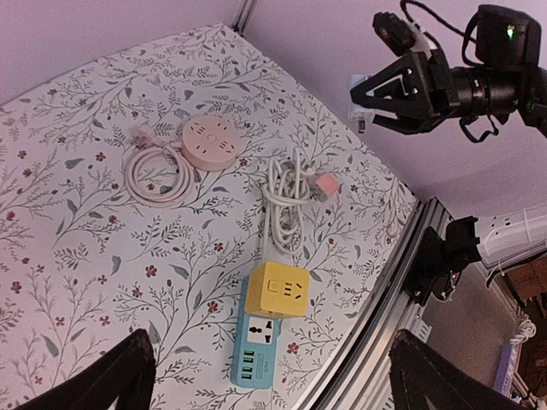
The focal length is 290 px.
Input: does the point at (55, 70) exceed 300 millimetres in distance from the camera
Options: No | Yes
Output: Yes
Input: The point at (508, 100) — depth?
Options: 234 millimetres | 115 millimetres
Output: 234 millimetres
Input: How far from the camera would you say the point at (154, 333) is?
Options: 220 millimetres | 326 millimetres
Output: 326 millimetres
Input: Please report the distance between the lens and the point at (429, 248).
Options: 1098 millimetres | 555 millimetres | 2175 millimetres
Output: 555 millimetres
